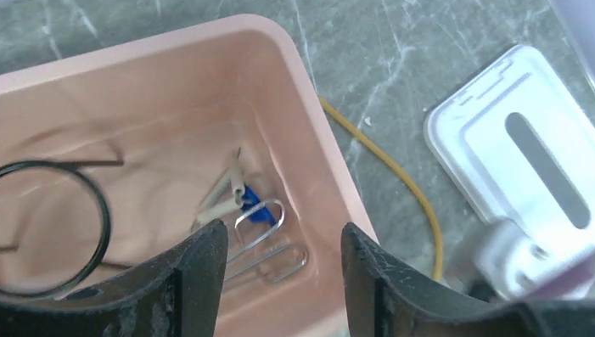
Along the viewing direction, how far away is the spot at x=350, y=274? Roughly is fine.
approximately 5 inches

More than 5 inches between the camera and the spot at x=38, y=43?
yes

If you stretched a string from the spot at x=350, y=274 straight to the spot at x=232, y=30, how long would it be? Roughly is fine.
approximately 7 inches

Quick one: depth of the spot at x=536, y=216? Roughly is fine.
approximately 17 inches

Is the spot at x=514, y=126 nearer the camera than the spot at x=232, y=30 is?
no

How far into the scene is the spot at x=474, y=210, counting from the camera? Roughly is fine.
approximately 17 inches

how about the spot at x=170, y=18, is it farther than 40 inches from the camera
no

